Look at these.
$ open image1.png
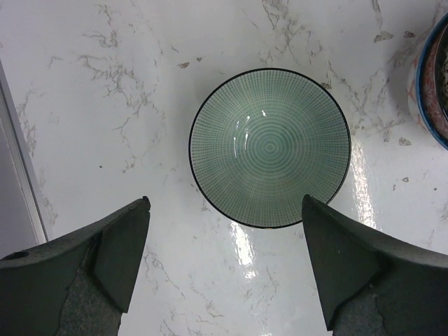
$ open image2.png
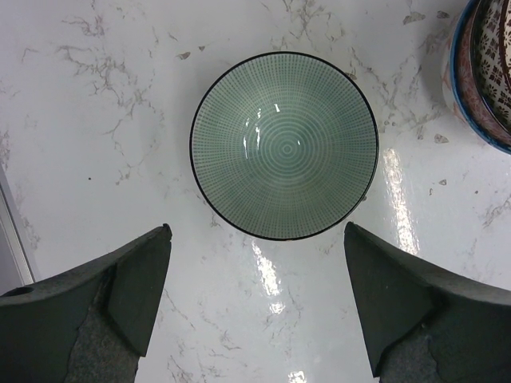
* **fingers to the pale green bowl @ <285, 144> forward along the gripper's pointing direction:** 4 inches
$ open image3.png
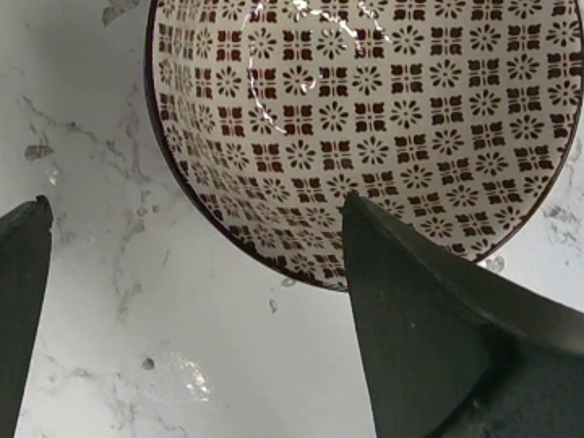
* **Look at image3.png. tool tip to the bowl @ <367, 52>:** 4 inches
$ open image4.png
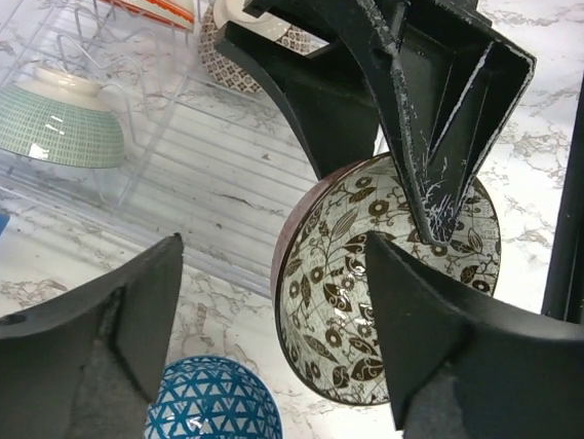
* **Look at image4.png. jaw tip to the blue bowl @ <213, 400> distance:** 10 inches
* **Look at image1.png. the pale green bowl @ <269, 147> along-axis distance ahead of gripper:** 3 inches
